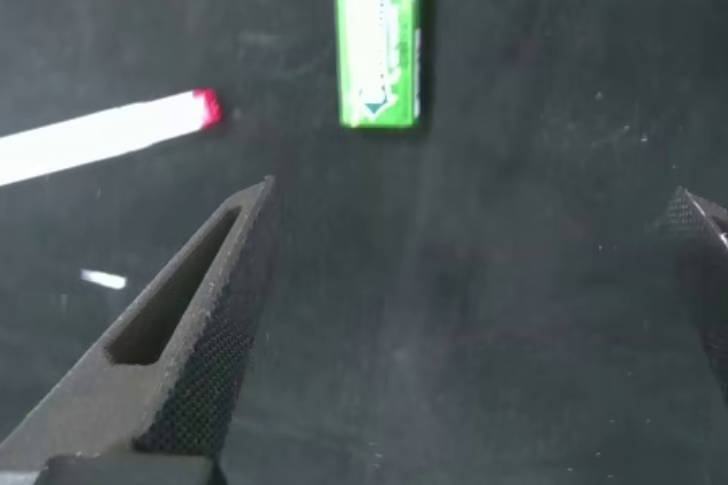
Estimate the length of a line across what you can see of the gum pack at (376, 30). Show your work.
Actual size ~ 3.0 cm
Edges: (337, 30), (421, 30)
Size in pixels = 421 - 337 = 84 px
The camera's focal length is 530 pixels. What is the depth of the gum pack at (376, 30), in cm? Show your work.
Depth = focal length * actual size / size in pixels = 530 * 3.0 / 84 = 18.9 cm
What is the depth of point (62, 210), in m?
0.23
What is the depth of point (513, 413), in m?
0.27
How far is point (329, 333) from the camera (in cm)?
25.2
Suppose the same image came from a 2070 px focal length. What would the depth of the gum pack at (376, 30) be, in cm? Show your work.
Depth = focal length * actual size / size in pixels = 2070 * 3.0 / 84 = 73.9 cm
